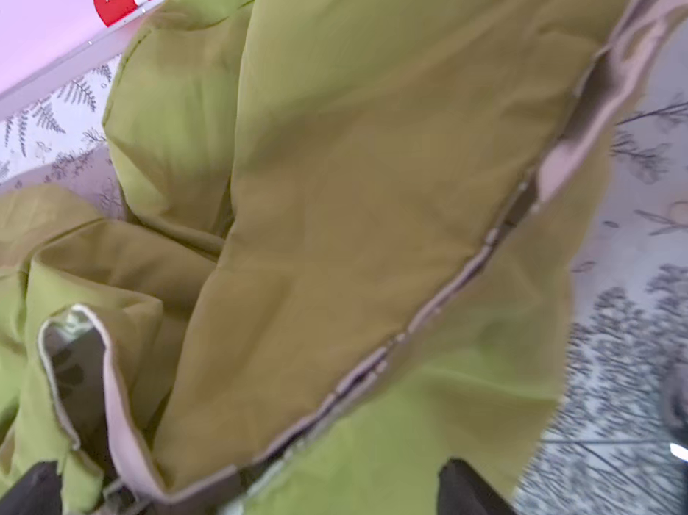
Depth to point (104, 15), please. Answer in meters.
about 0.294 m
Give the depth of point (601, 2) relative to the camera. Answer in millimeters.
about 105 mm
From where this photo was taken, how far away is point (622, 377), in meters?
about 0.165 m
